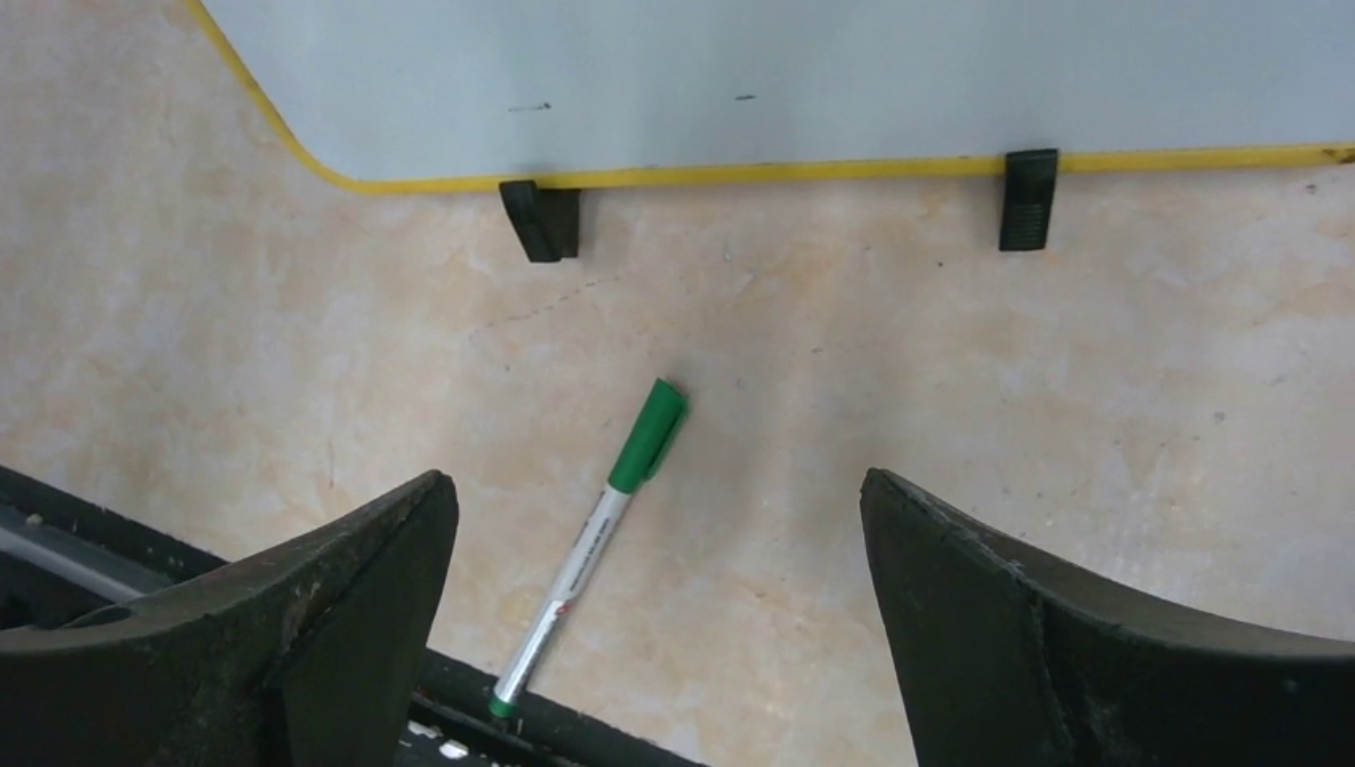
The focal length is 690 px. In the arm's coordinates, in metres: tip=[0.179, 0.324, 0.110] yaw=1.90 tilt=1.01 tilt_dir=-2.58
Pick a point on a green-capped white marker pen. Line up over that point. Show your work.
Green-capped white marker pen: at (660, 419)
Where the gripper would land: (758, 474)
Offset right in the picture ~ -0.032 m
Offset up in the picture ~ 0.020 m
Picture right, in the arm's axes = (cos(yaw), sin(yaw)) = (cos(1.90), sin(1.90)) = (-0.323, 0.946)
Picture up, in the arm's axes = (-sin(yaw), cos(yaw)) = (-0.946, -0.323)
Move = offset right * picture right + offset up * picture up = -0.032 * (-0.323, 0.946) + 0.020 * (-0.946, -0.323) = (-0.009, -0.037) m
Goal = tip + move = (0.179, 0.324) + (-0.009, -0.037) = (0.170, 0.287) m
Length of the move = sqrt((-0.009)**2 + (-0.037)**2) = 0.038 m
Lined up to begin with (within 0.02 m)? 0.038 >= 0.02, so no
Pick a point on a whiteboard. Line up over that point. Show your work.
Whiteboard: at (421, 88)
Where the gripper would land: (758, 474)
Offset right in the picture ~ -0.092 m
Offset up in the picture ~ 0.121 m
Picture right, in the arm's axes = (cos(yaw), sin(yaw)) = (cos(1.90), sin(1.90)) = (-0.323, 0.946)
Picture up, in the arm's axes = (-sin(yaw), cos(yaw)) = (-0.946, -0.323)
Move = offset right * picture right + offset up * picture up = -0.092 * (-0.323, 0.946) + 0.121 * (-0.946, -0.323) = (-0.085, -0.126) m
Goal = tip + move = (0.179, 0.324) + (-0.085, -0.126) = (0.094, 0.198) m
Length of the move = sqrt((-0.085)**2 + (-0.126)**2) = 0.152 m
Lined up to begin with (within 0.02 m)? 0.152 >= 0.02, so no
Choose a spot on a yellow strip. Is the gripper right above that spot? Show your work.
Yellow strip: at (1306, 152)
Where the gripper would land: (758, 474)
Offset right in the picture ~ 0.147 m
Offset up in the picture ~ 0.082 m
Picture right, in the arm's axes = (cos(yaw), sin(yaw)) = (cos(1.90), sin(1.90)) = (-0.323, 0.946)
Picture up, in the arm's axes = (-sin(yaw), cos(yaw)) = (-0.946, -0.323)
Move = offset right * picture right + offset up * picture up = 0.147 * (-0.323, 0.946) + 0.082 * (-0.946, -0.323) = (-0.125, 0.113) m
Goal = tip + move = (0.179, 0.324) + (-0.125, 0.113) = (0.054, 0.437) m
Length of the move = sqrt((-0.125)**2 + 0.113**2) = 0.169 m
Lined up (within 0.02 m)? 0.169 >= 0.02, so no
